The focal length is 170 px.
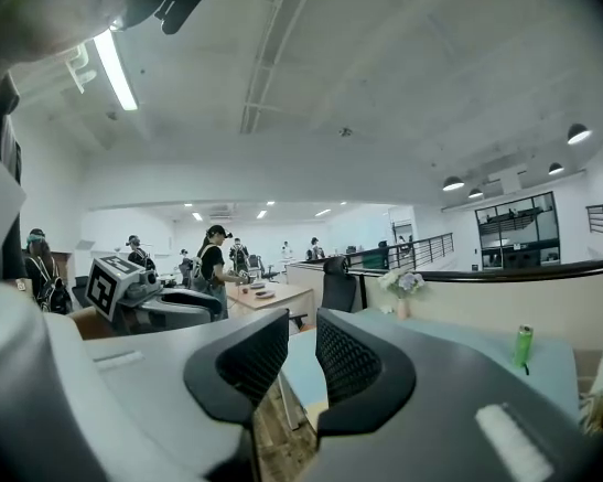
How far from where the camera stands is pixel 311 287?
2061 mm

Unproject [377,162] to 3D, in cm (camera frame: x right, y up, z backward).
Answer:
(187.1, 189.1, -356.5)

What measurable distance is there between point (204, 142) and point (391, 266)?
5.054 metres

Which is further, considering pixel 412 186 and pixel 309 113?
pixel 412 186

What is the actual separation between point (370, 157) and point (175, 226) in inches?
266.60

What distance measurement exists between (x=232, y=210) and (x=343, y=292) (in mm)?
5478

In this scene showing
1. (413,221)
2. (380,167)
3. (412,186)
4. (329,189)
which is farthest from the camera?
(413,221)

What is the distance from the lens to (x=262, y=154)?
8.658 ft

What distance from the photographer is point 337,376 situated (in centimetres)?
8.0

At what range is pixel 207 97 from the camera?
5.378ft

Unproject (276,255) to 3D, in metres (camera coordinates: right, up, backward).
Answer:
(-0.929, -0.530, -6.022)

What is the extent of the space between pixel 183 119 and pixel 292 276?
310.5 centimetres

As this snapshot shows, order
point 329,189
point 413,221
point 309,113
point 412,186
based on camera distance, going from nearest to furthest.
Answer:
point 309,113 → point 329,189 → point 412,186 → point 413,221

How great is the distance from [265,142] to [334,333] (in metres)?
3.207

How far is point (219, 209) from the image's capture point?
5562 mm

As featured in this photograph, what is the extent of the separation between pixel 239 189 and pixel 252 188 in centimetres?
22.0

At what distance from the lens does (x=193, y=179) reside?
220.8 cm

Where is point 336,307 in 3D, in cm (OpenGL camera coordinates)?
(28.8, -54.6, -130.6)

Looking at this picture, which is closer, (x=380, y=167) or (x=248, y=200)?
(x=248, y=200)

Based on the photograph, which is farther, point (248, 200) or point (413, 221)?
point (413, 221)

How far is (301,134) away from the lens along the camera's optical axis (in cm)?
287.9

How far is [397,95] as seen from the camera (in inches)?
75.14

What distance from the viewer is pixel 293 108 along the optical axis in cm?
221.7
